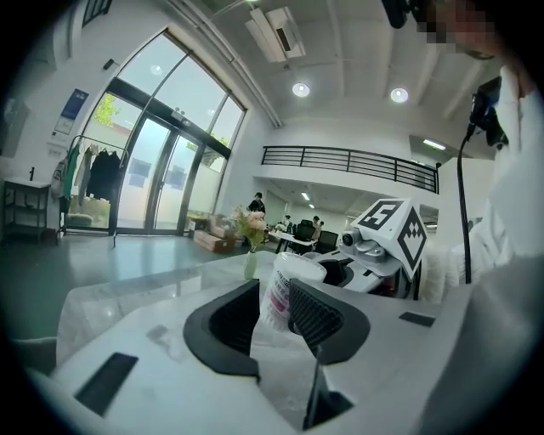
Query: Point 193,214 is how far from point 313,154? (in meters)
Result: Close to 4.01 metres.
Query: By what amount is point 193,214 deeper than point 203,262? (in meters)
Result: Just about 1.05 metres.
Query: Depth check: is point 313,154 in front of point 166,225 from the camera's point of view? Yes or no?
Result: no
